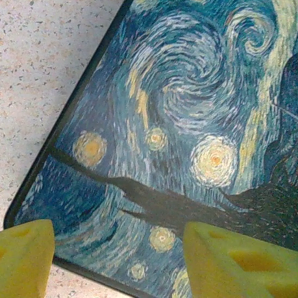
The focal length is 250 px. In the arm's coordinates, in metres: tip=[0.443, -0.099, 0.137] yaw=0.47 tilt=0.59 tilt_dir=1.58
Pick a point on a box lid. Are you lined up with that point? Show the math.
Box lid: pixel (185, 116)
Where the gripper would land: (95, 209)
Offset right in the image ≈ 0.053 m
Offset up in the image ≈ 0.052 m
Image right, in the arm's axes = (cos(yaw), sin(yaw)) = (cos(0.47), sin(0.47)) = (0.892, 0.453)
Image up, in the arm's axes = (-sin(yaw), cos(yaw)) = (-0.453, 0.892)
Move = offset right · image right + offset up · image up = 0.053 · (0.892, 0.453) + 0.052 · (-0.453, 0.892) = (0.024, 0.070) m
New position = tip + move = (0.443, -0.099) + (0.024, 0.070) = (0.467, -0.029) m
Distance to move = √(0.024² + 0.070²) = 0.074 m
Lined up (within 0.02 m)? 0.074 ≥ 0.02, so no
